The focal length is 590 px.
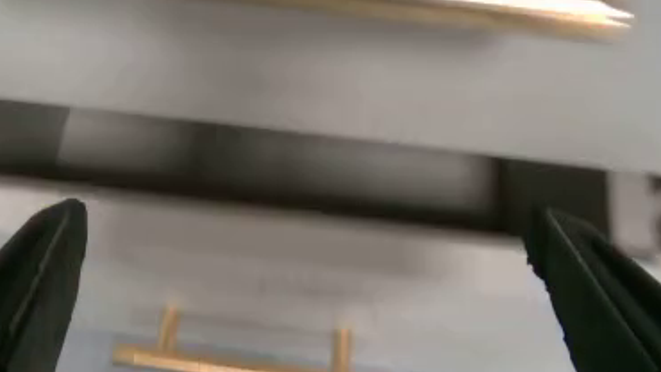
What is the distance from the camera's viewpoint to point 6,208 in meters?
0.221

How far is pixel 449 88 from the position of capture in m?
0.209

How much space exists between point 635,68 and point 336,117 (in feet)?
0.321

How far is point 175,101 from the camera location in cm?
22.0

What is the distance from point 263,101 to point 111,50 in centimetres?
5.6

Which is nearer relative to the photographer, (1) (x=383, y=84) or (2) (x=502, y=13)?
(2) (x=502, y=13)

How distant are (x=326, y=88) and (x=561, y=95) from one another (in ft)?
0.261

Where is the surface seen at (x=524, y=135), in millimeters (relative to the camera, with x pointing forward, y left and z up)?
(235, -73, 19)

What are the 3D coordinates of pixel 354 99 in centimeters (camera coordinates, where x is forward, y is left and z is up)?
(21.6, -0.8, 3.1)

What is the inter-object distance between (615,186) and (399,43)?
16.4 cm

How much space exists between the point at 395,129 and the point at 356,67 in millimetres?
42

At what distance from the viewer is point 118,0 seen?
174 millimetres

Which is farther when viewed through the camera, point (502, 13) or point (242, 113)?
point (242, 113)

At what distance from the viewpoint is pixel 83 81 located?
8.33 inches

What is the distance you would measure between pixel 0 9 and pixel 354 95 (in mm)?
120

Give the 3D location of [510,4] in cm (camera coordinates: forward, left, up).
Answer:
(14.4, -4.1, 4.2)

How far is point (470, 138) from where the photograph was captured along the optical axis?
0.237m

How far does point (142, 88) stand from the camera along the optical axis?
21.4 centimetres

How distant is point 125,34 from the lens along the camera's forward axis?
0.615 feet

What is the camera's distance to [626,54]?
0.190 m
